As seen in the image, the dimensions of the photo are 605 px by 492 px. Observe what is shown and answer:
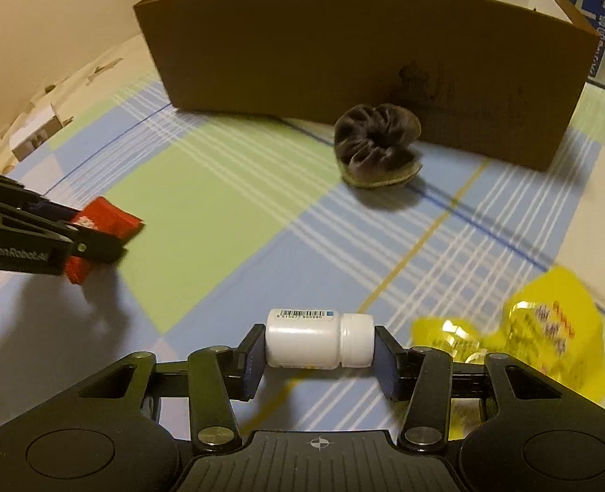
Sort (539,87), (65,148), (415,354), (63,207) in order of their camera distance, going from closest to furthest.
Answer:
(415,354)
(539,87)
(63,207)
(65,148)

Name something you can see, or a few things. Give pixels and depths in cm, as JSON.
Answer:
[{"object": "crumpled yellow wrapper", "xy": [547, 334], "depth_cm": 13.5}, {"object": "open brown cardboard box", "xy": [358, 60], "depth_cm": 20.8}, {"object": "small white bottle", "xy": [315, 341], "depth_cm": 13.0}, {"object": "dark scrunchie", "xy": [377, 142], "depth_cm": 21.9}]

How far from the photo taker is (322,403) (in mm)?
154

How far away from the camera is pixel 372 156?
20.2cm

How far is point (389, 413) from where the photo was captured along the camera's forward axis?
147 mm

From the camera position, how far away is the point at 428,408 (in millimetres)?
65

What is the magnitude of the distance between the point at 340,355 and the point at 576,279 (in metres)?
0.131

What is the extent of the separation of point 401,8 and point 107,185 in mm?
261

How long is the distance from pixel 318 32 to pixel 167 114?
18.9 centimetres

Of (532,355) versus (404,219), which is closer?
(532,355)

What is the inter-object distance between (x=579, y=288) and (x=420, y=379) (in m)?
0.130

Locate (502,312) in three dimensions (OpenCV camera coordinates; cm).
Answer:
(10.1, 3.4, 15.7)

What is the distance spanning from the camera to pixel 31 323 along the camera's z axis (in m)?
0.196

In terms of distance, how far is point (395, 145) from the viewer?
20.9 centimetres

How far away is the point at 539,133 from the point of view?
19.2 cm

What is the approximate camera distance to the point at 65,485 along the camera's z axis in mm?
37

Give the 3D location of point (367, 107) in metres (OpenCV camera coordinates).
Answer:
(0.042, -0.091, 0.216)

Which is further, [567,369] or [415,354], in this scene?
[567,369]
